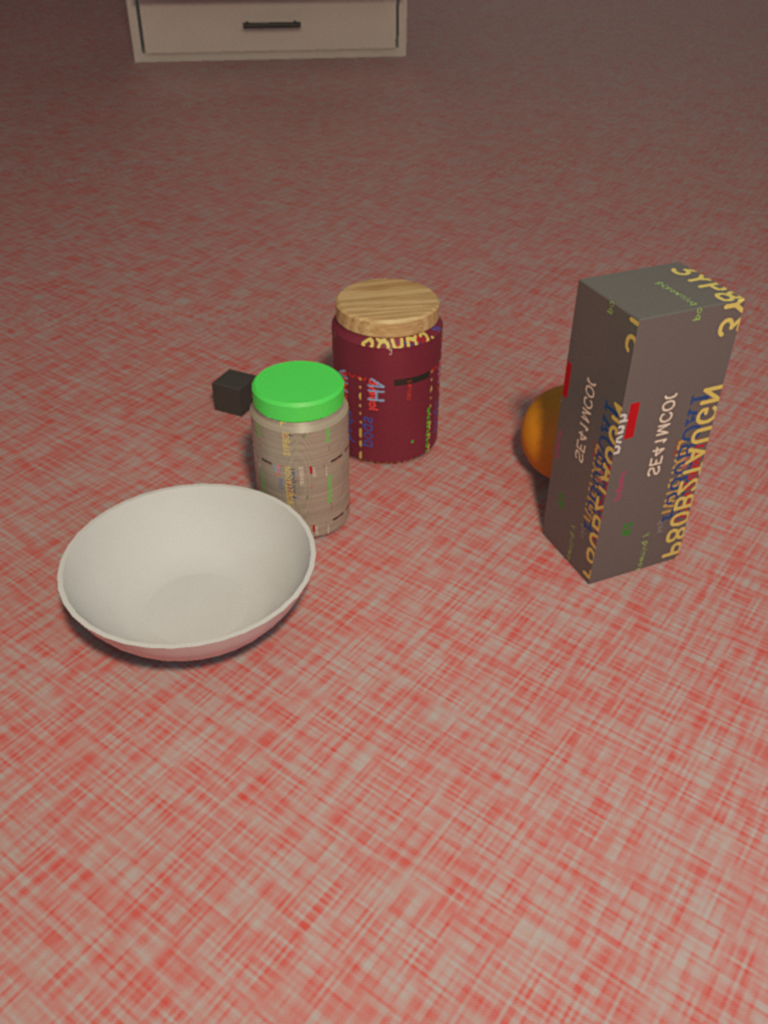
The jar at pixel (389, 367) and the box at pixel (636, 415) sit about 205 mm from each other.
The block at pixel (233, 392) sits 786 mm from the camera.
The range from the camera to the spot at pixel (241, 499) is 634 mm.
